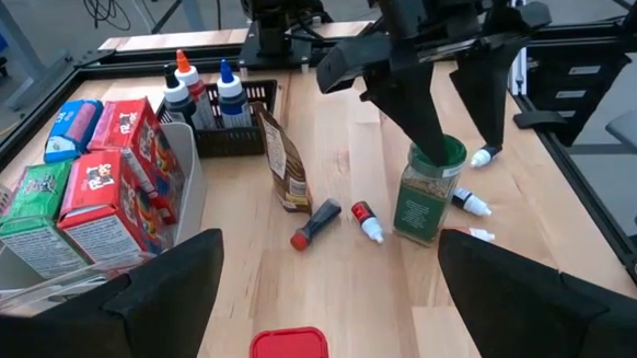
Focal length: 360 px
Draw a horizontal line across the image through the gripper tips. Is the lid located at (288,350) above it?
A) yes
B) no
B) no
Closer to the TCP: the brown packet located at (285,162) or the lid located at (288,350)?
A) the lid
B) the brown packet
A) the lid
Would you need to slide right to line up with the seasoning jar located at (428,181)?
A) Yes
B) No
A) Yes
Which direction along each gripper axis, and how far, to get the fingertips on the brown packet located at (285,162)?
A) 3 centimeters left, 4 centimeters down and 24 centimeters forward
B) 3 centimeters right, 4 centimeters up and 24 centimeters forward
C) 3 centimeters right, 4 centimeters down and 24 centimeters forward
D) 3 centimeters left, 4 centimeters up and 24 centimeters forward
A) 3 centimeters left, 4 centimeters down and 24 centimeters forward
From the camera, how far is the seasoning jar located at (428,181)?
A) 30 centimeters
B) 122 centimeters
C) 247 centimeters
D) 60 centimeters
A) 30 centimeters
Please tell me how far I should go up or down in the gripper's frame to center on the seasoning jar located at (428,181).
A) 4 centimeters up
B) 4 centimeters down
B) 4 centimeters down
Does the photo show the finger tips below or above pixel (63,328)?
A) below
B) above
B) above
